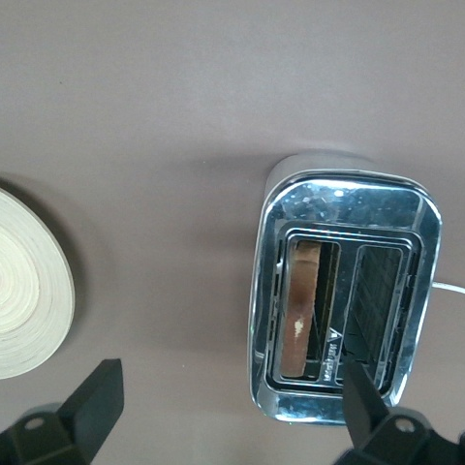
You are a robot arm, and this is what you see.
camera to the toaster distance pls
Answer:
About 11.8 inches.
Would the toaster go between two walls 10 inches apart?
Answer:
Yes.
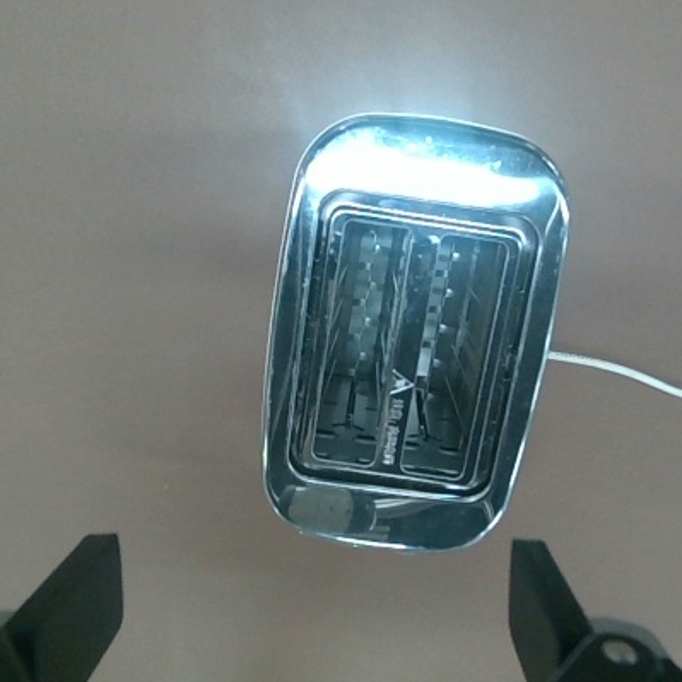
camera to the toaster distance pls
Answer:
About 14.5 inches.
